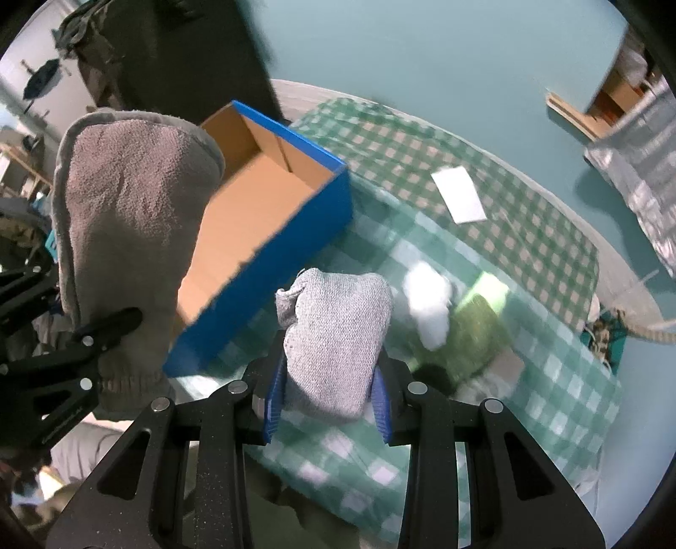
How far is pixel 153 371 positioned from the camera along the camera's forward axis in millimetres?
150

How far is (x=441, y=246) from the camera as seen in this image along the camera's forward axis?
12.34 inches

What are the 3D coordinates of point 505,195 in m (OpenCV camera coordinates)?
(0.549, -0.241, 0.638)

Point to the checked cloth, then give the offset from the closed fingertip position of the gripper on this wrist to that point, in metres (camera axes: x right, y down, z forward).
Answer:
(527, 380), offset (0.264, 0.105, 0.118)

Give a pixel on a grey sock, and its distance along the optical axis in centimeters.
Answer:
[338,333], 9.3 centimeters

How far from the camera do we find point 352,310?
0.316 feet

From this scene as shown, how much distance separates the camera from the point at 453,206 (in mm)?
662

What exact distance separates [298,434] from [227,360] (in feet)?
0.428

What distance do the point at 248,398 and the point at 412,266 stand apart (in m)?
0.278

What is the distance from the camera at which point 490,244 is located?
63.0cm

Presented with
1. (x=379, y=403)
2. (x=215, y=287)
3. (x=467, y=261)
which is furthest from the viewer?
(x=215, y=287)

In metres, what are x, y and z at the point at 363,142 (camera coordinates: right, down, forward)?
(0.121, -0.442, 0.793)

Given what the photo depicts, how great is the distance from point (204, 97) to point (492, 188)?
1.027 metres

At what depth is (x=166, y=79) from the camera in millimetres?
538

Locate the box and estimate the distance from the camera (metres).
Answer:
(270, 210), 0.361 metres

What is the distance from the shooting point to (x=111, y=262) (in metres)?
0.112

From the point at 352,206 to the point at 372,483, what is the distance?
1.143 feet

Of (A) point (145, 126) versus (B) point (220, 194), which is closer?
(A) point (145, 126)

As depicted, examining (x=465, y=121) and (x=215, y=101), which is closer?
(x=465, y=121)

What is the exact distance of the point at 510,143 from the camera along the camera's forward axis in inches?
22.09
